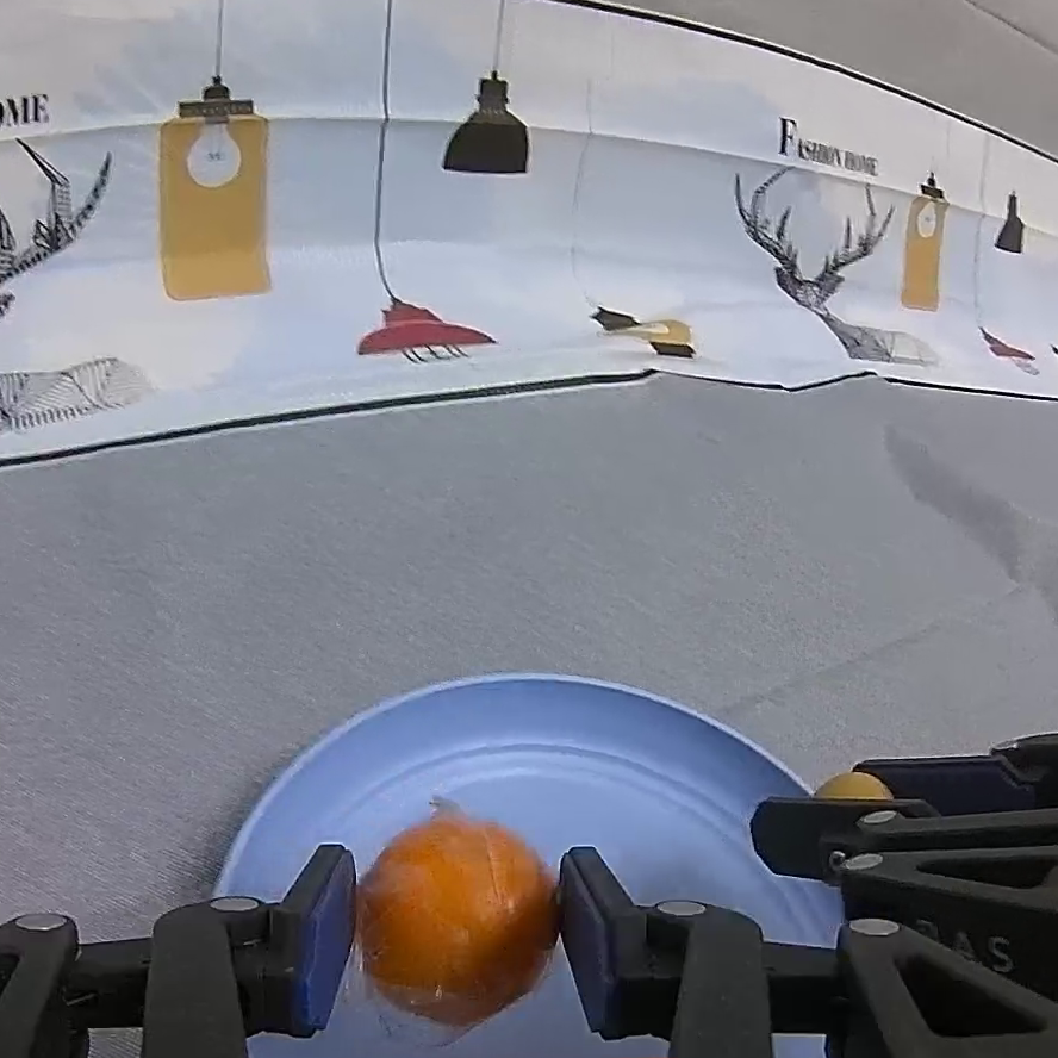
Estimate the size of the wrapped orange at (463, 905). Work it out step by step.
Actual span ≈ 3.5 cm
Edges: (407, 1007), (507, 828)
Apparent span = sqrt((507 - 407)^2 + (1007 - 828)^2) = 205 px
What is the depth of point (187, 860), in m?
0.243
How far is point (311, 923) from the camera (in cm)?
10.9
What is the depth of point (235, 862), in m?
0.216
